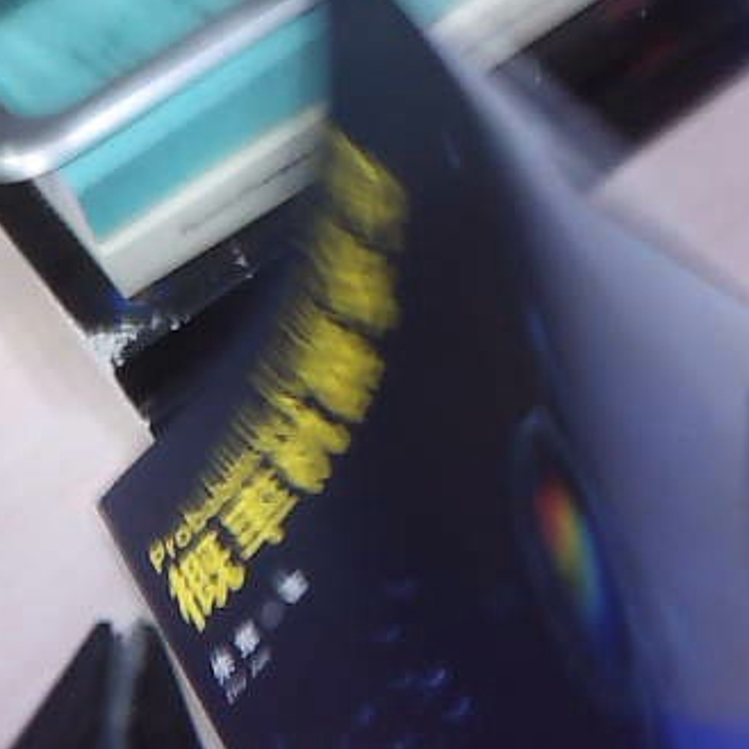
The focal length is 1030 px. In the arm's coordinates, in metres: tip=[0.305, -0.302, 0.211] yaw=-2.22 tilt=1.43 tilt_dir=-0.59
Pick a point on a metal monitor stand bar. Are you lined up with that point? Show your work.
Metal monitor stand bar: at (160, 85)
Spot straight below the gripper: below the picture
Offset right in the picture ≈ -0.042 m
Offset up in the picture ≈ 0.249 m
Picture right, in the arm's axes = (cos(yaw), sin(yaw)) = (cos(-2.22), sin(-2.22)) = (-0.605, -0.797)
Picture up, in the arm's axes = (-sin(yaw), cos(yaw)) = (0.797, -0.605)
Move = offset right × picture right + offset up × picture up = -0.042 × (-0.605, -0.797) + 0.249 × (0.797, -0.605) = (0.224, -0.117) m
Target = tip + move = (0.305, -0.302) + (0.224, -0.117) = (0.529, -0.419) m
Distance to move = √(0.224² + (-0.117)²) = 0.253 m
Lined up (within 0.02 m)? 0.253 ≥ 0.02, so no
